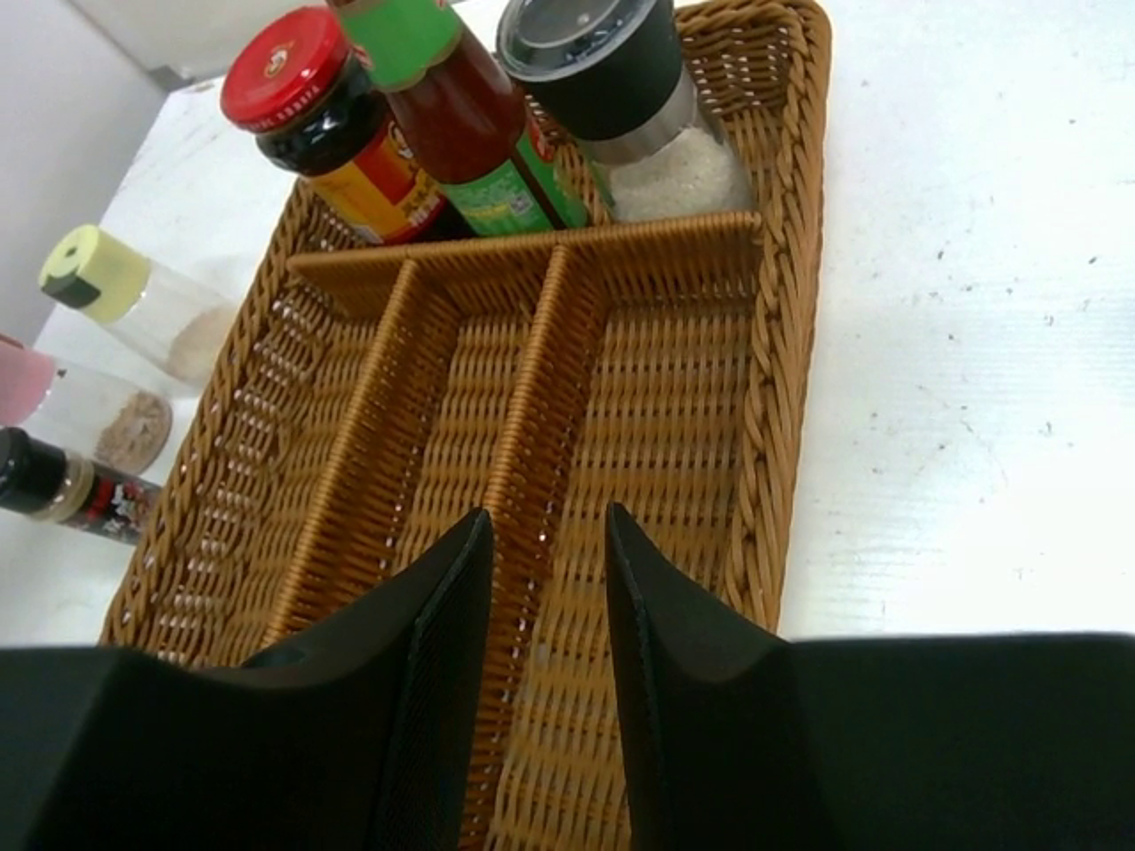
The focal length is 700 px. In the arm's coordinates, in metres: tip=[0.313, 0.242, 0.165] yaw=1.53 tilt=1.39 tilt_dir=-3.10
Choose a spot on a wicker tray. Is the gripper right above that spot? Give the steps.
Wicker tray: at (550, 376)
Spot straight below the gripper: (716, 646)
Gap right in the image ~ -0.046 m
Gap up in the image ~ 0.107 m
Image right, in the arm's axes = (cos(yaw), sin(yaw)) = (cos(1.53), sin(1.53)) = (0.041, 0.999)
Image up, in the arm's axes = (-sin(yaw), cos(yaw)) = (-0.999, 0.041)
Move = gap right * image right + gap up * image up = -0.046 * (0.041, 0.999) + 0.107 * (-0.999, 0.041) = (-0.109, -0.042) m
Target = tip + move = (0.313, 0.242) + (-0.109, -0.042) = (0.204, 0.200) m
Length of the move = sqrt((-0.109)**2 + (-0.042)**2) = 0.117 m
Lined up (within 0.02 m)? 0.117 >= 0.02, so no
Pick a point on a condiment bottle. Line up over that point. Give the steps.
Condiment bottle: at (160, 311)
Spot straight below the gripper: (716, 646)
Gap right in the image ~ -0.295 m
Gap up in the image ~ 0.209 m
Image right, in the arm's axes = (cos(yaw), sin(yaw)) = (cos(1.53), sin(1.53)) = (0.041, 0.999)
Image up, in the arm's axes = (-sin(yaw), cos(yaw)) = (-0.999, 0.041)
Move = gap right * image right + gap up * image up = -0.295 * (0.041, 0.999) + 0.209 * (-0.999, 0.041) = (-0.221, -0.286) m
Target = tip + move = (0.313, 0.242) + (-0.221, -0.286) = (0.092, -0.044) m
Length of the move = sqrt((-0.221)**2 + (-0.286)**2) = 0.361 m
Lined up before the move (within 0.02 m)? 0.361 >= 0.02, so no
